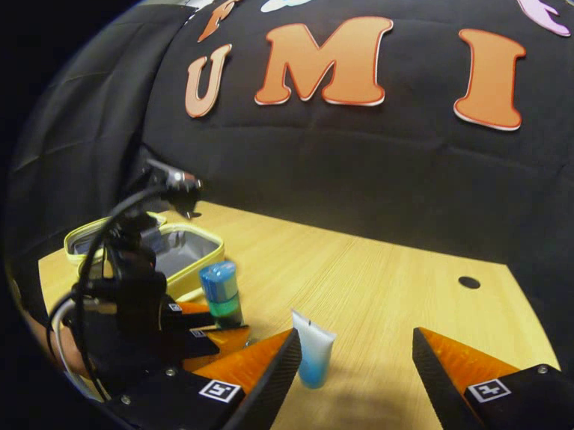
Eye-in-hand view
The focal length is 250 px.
Report the point-to-point distance between pixel (x=331, y=378) and pixel (x=330, y=182). Answer in centimeters. Reply in plain English. About 49.9 cm, straight-line.
What's the range from the camera to pixel (x=351, y=263) (centimeters)? Reply in plain English. Somewhere near 50.4 cm.
Checking: how far is pixel (x=358, y=275) from my camera right now (centimeters)? Reply in plain English. 45.6 cm from the camera.
Depth to pixel (x=258, y=81), please. Answer in centimeters. Reply in plain English. I'd say 59.9 cm.
What's the distance from my viewpoint to pixel (x=313, y=137) (centimeters)? Reply in plain English. It's 57.7 cm away.
Pixel (x=476, y=220) or pixel (x=330, y=182): which one is nearer the camera? Reply in plain English. The nearer one is pixel (x=476, y=220).
For this image, determine the depth of pixel (x=331, y=378). Answer in centimeters. Reply in plain English. Looks like 23.0 cm.
